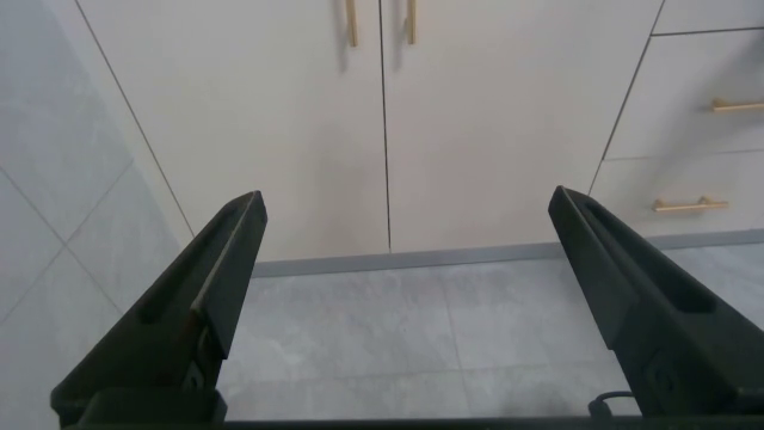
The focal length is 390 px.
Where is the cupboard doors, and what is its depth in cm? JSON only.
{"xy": [299, 108], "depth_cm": 58.7}
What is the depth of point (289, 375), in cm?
76.4
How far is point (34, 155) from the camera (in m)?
0.44
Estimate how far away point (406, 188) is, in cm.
71.3
